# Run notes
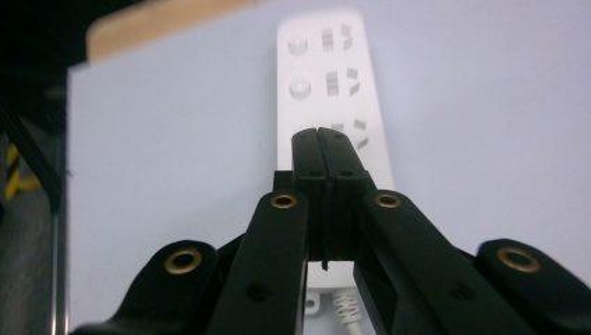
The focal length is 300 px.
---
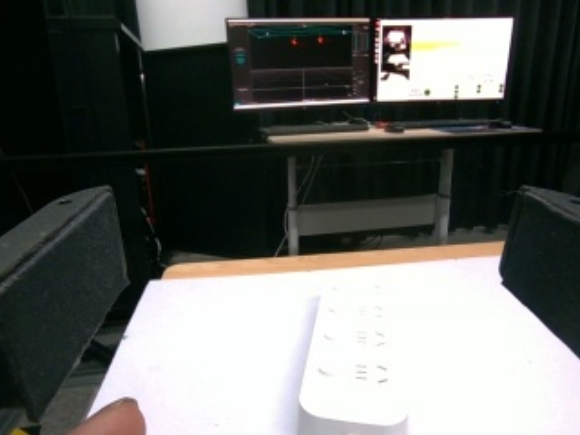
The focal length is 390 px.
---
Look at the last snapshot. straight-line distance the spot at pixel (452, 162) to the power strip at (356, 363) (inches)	74
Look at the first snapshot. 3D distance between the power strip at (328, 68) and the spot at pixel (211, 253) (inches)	7
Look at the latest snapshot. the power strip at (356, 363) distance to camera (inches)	11
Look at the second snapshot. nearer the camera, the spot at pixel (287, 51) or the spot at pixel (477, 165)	spot at pixel (287, 51)
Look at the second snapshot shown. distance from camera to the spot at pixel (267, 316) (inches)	16
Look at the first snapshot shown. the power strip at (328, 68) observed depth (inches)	9
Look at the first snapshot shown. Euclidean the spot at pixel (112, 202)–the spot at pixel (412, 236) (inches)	9
